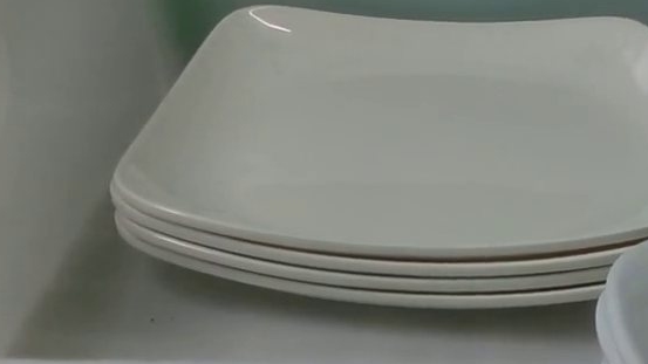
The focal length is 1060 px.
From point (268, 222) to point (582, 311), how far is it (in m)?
0.13

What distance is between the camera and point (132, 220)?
16.55 inches

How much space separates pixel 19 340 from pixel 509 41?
0.29 metres

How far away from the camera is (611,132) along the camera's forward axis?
0.49 m

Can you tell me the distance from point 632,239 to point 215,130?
0.20m

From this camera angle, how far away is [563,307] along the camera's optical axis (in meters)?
0.40

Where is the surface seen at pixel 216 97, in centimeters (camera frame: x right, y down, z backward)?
(-4.9, -3.9, -50.8)

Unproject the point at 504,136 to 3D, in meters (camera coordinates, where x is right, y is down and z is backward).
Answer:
(0.084, -0.022, -0.491)

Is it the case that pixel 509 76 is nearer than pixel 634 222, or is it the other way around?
pixel 634 222

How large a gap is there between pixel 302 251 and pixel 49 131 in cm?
12.2

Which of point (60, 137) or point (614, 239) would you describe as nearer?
point (614, 239)

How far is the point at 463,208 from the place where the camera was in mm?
437

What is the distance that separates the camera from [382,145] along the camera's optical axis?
0.48m

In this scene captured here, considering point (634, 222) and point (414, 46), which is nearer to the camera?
point (634, 222)

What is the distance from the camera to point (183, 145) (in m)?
0.47

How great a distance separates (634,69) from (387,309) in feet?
0.65

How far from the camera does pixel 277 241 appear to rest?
39.9 centimetres

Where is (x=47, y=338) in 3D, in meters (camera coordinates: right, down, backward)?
(-0.104, 0.060, -0.414)

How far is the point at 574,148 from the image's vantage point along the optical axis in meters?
0.48

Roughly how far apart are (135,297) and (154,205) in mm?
43

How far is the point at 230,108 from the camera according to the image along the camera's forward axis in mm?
505
